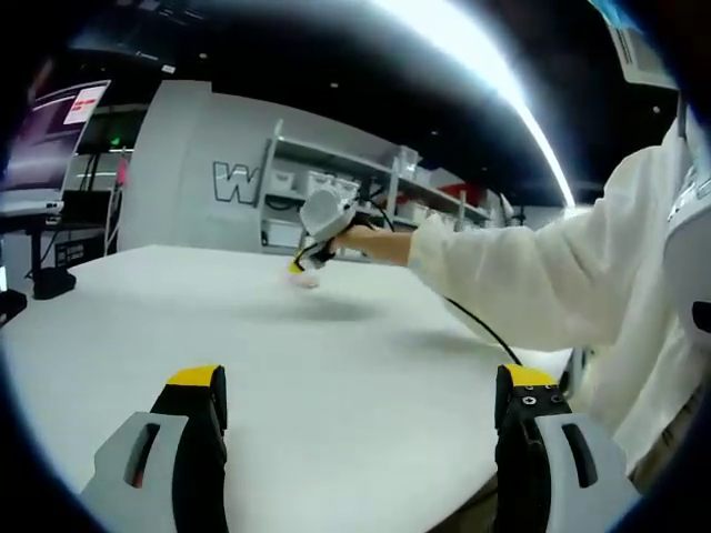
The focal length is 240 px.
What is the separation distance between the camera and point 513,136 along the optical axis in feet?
8.65

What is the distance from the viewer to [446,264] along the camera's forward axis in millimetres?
294

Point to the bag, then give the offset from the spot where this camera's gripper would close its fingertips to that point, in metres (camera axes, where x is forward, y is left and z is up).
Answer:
(306, 280), offset (0.417, 0.124, 0.017)

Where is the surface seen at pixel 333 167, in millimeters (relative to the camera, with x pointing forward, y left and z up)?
(2887, 342, 1299)

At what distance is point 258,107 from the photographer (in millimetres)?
2402

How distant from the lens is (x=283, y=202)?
2.75 m

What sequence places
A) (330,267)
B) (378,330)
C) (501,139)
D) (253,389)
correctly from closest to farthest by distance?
(253,389) < (378,330) < (330,267) < (501,139)

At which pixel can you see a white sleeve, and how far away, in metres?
(522, 278), 0.219 metres

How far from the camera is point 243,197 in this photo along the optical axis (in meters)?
2.55

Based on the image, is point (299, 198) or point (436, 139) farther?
point (436, 139)

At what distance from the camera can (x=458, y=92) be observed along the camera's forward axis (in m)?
2.14

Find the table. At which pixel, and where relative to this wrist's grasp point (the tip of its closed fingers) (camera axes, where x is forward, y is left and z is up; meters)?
(333, 368), offset (0.081, 0.022, -0.045)

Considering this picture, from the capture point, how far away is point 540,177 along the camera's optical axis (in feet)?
11.37

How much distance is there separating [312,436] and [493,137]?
4.10 meters

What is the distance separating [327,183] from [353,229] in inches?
87.30

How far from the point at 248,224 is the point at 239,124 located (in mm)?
1354

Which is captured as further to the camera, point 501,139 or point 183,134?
point 501,139

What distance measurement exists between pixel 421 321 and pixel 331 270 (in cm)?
53.9

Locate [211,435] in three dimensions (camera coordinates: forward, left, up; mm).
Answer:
(49, 48, -55)

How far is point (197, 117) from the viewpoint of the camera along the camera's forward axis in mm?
1922
